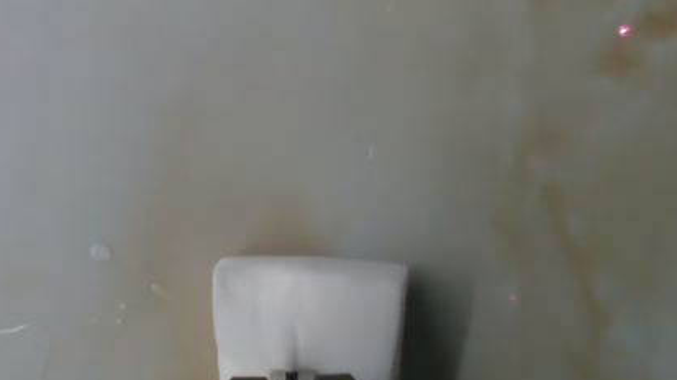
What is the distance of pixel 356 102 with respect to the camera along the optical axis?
0.282 metres

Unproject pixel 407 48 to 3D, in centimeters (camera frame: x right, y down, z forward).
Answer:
(2.6, -5.4, 28.4)

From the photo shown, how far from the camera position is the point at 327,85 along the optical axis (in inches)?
11.11

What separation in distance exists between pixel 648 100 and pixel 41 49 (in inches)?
9.10

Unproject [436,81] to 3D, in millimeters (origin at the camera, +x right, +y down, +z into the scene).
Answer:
(37, -42, 284)

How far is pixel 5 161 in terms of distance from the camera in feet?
0.911

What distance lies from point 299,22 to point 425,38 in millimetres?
49

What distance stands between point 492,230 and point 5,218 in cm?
18.5

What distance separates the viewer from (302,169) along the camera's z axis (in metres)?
0.281

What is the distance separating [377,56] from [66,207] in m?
0.132

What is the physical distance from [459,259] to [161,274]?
0.372 ft

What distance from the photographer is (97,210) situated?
27.9 centimetres

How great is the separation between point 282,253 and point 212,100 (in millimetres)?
64

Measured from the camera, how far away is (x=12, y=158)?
0.911 feet

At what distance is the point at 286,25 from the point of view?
28.2cm

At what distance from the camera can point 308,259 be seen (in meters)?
0.280

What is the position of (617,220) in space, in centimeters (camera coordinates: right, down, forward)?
(10.4, 1.1, 28.5)

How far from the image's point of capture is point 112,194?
279mm
